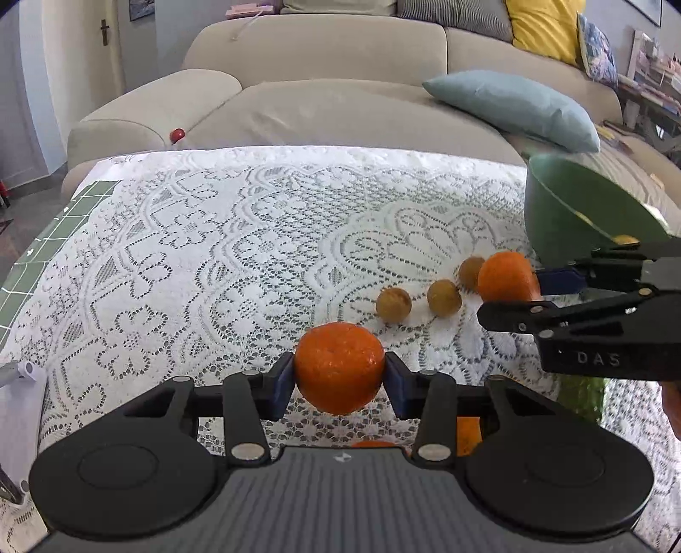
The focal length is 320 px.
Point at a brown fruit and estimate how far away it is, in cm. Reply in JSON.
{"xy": [443, 294], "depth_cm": 21.5}
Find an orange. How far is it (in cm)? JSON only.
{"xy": [339, 357], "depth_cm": 13.2}
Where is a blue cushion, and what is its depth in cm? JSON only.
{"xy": [516, 104], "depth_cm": 56.1}
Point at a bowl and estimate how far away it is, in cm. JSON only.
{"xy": [566, 187], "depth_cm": 31.1}
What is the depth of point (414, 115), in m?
0.59
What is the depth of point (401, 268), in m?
0.27
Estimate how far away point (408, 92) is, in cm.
71.5
